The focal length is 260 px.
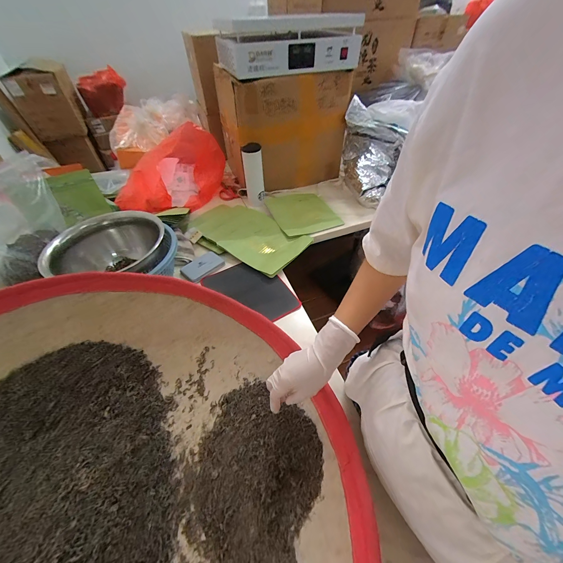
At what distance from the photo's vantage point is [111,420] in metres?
0.475

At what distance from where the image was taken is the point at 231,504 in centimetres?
39.2

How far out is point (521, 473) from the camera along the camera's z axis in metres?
0.171

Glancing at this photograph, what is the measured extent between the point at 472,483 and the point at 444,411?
0.050m

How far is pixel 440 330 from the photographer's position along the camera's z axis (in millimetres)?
208

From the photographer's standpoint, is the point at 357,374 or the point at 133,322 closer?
the point at 357,374

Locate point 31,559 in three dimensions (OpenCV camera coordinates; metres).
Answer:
(-0.319, 0.355, 0.327)

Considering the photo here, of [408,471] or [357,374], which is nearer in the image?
[408,471]

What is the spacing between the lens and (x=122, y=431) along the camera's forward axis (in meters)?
0.455

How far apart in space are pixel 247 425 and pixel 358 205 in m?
0.861

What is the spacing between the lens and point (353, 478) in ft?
1.191

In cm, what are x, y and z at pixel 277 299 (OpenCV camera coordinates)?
(-1.0, 4.9, 70.4)

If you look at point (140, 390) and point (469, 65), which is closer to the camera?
point (469, 65)

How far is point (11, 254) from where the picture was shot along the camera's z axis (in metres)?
0.650

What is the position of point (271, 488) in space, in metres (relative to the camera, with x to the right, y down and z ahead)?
(-0.016, 0.327, 0.403)

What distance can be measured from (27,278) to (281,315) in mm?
684

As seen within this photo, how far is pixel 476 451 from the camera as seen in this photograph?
0.193m

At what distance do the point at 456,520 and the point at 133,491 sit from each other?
44.5cm

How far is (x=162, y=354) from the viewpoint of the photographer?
581 millimetres

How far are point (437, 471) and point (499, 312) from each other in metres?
0.202

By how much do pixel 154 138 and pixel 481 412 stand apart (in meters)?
1.515

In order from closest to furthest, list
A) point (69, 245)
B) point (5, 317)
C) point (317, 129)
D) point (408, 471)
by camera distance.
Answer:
point (408, 471), point (5, 317), point (69, 245), point (317, 129)

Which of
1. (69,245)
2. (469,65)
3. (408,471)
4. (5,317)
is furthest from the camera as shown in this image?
(69,245)
